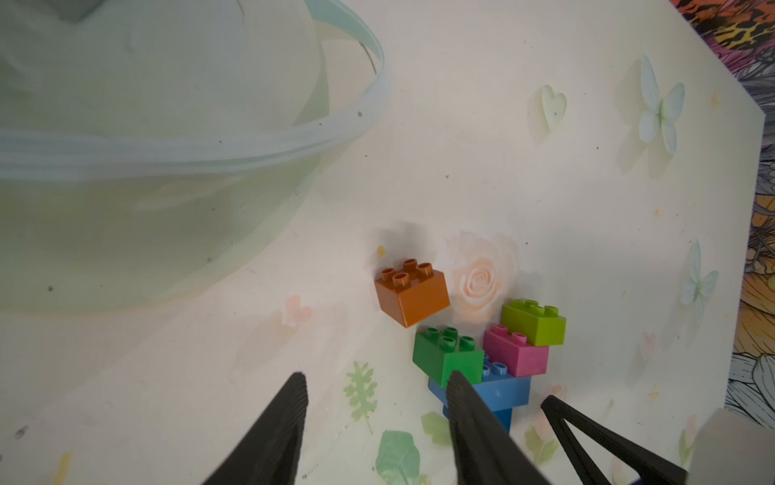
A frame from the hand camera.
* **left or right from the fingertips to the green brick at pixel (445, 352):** Right.
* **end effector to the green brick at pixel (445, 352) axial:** 6 centimetres.
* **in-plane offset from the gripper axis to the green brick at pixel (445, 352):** Right by 4 centimetres and down by 5 centimetres.
